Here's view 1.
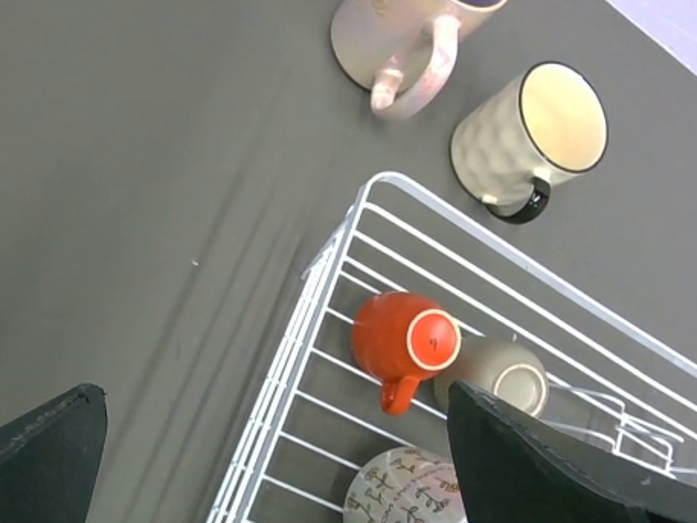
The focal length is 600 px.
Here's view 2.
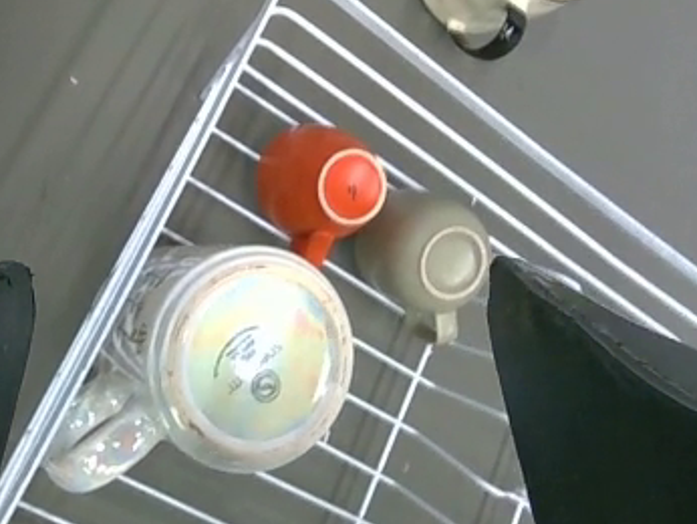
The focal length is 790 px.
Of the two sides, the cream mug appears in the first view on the right.
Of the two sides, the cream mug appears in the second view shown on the left.
